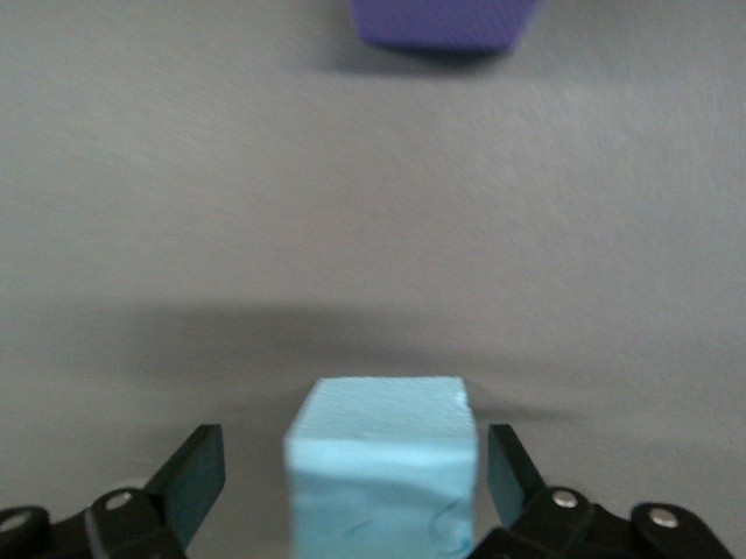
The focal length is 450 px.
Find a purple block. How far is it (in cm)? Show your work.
Pixel: (443, 23)
Edges: (354, 26), (525, 26)
Span in the image = 525 − 354 = 171 px
Physical span ≈ 6.2 cm
Depth = focal length × physical span / span in the image = 450 × 6.2 / 171 = 16.3 cm
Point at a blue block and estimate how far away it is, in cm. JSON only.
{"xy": [385, 467], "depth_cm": 13.7}
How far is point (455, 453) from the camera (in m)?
0.135
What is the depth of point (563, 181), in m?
0.182
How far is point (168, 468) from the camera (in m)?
0.121
